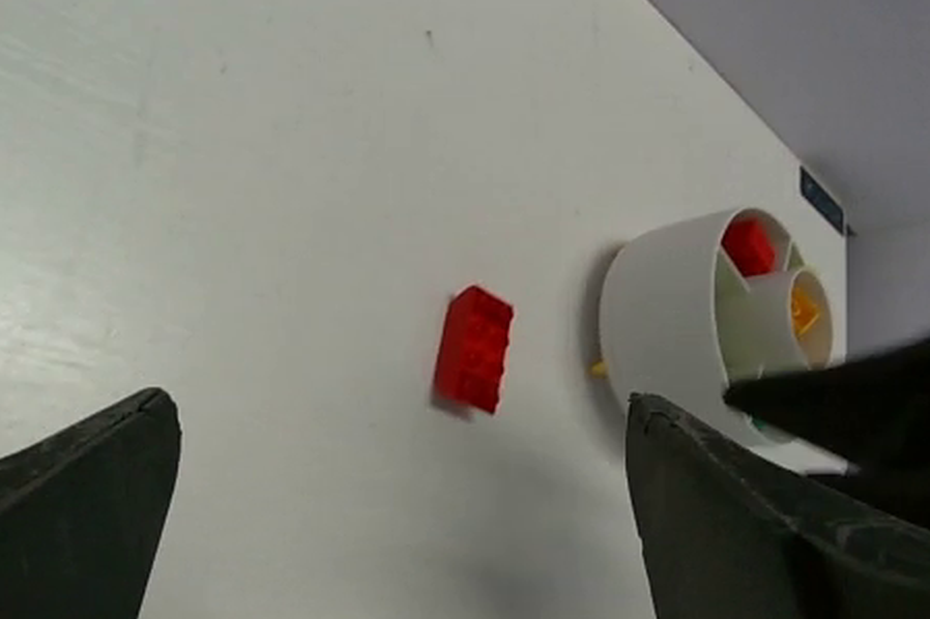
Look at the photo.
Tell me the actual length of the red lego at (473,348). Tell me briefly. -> I'd say 6.0 centimetres.
